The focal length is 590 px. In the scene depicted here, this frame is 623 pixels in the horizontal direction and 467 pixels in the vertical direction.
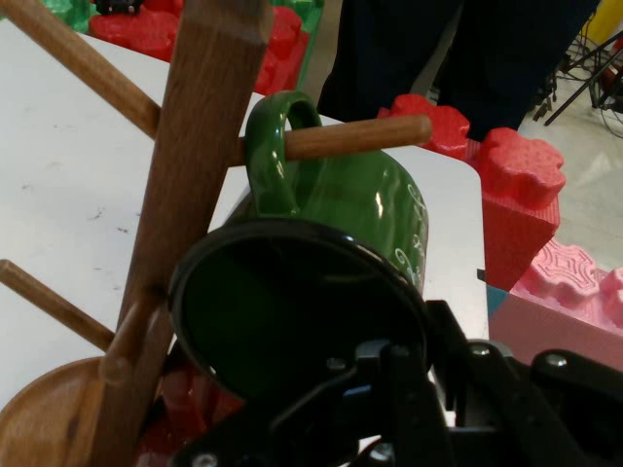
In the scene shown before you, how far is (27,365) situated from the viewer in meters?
0.40

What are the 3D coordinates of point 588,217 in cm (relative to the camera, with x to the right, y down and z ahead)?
(82.6, -4.7, 177.7)

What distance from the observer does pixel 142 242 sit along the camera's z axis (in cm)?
18.5

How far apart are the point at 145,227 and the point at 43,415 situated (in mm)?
243

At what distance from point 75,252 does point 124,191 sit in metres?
0.09

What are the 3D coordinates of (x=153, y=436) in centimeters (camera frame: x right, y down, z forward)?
(-7.6, 9.7, 28.3)

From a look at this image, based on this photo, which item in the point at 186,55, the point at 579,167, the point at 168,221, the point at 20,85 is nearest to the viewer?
the point at 186,55

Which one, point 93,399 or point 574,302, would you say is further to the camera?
point 574,302

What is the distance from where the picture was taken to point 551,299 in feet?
3.07

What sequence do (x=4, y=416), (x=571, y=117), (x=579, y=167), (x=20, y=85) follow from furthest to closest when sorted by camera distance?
(x=571, y=117) → (x=579, y=167) → (x=20, y=85) → (x=4, y=416)

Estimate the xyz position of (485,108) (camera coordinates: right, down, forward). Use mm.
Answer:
(291, -210, 996)

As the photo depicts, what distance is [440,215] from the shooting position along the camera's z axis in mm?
631

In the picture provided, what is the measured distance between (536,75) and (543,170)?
210mm

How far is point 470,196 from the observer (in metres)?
0.67

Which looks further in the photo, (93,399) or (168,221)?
(93,399)

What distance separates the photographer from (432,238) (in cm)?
60.1

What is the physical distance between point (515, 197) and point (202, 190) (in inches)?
28.71

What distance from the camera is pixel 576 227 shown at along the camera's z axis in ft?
5.66

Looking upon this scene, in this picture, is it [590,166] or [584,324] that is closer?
[584,324]

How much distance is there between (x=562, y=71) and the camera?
7.937 ft

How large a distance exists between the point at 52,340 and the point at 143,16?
1.984 feet

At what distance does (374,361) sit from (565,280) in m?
0.87

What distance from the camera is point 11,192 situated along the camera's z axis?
50.5 cm
